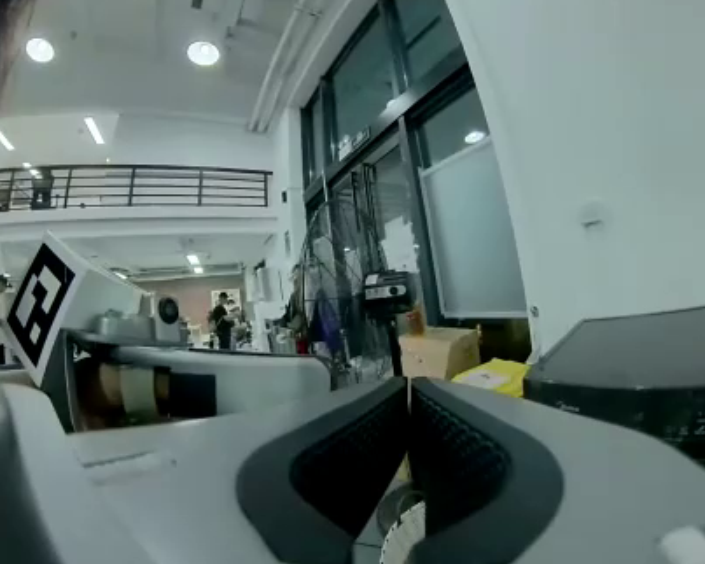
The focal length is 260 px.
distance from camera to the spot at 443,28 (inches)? Estimated at 65.2 in.
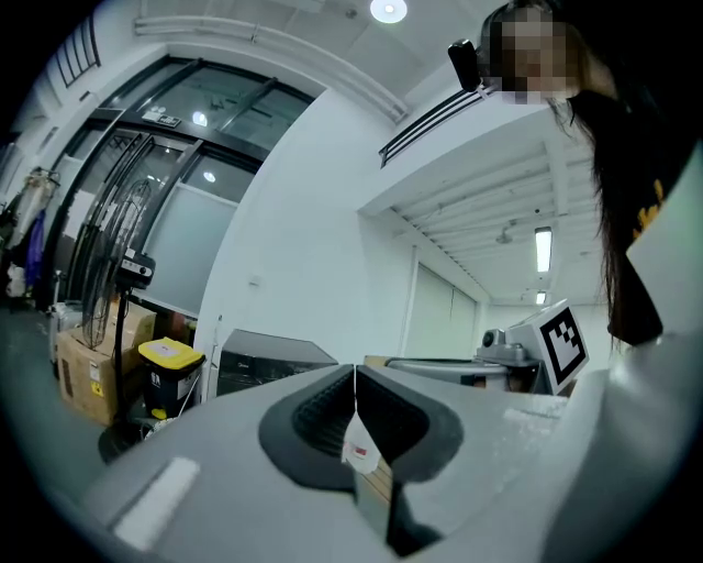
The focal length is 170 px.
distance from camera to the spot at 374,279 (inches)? Estimated at 77.4 in.
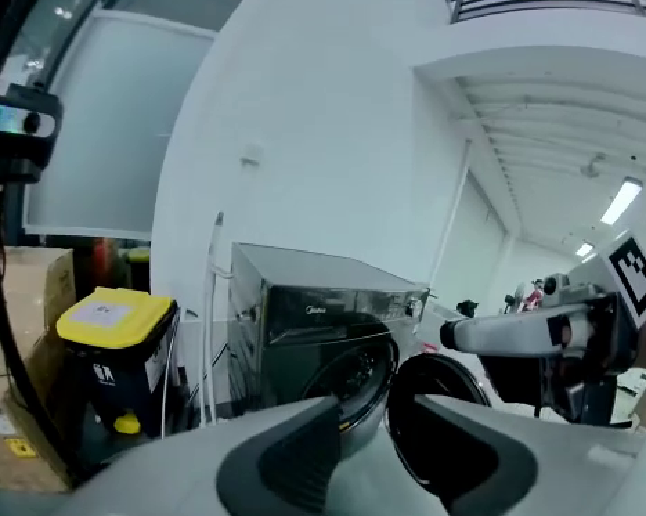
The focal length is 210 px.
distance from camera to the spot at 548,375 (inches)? Estimated at 3.6 in.
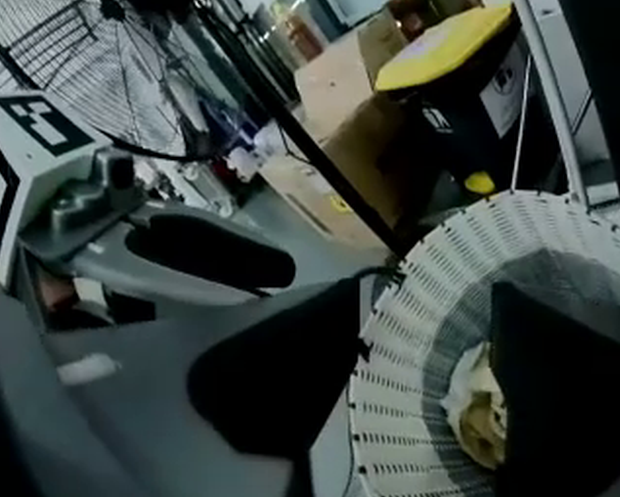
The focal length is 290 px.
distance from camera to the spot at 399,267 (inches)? Estimated at 17.4 in.
